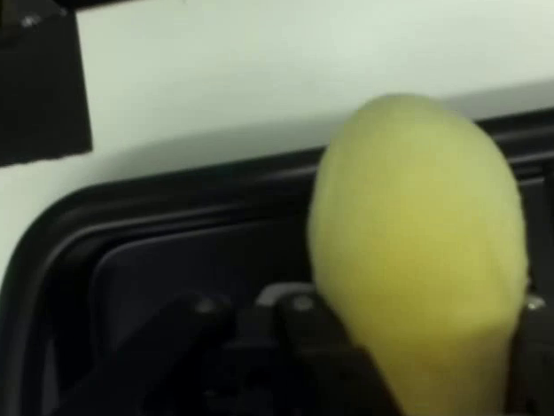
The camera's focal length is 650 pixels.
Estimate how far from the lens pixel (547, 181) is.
About 20.3 cm

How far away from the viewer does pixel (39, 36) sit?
About 23.0 cm

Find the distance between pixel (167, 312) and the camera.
About 11.9 cm

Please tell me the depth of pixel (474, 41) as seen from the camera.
About 21.6 cm

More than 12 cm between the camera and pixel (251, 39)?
Yes

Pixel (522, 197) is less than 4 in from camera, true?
No

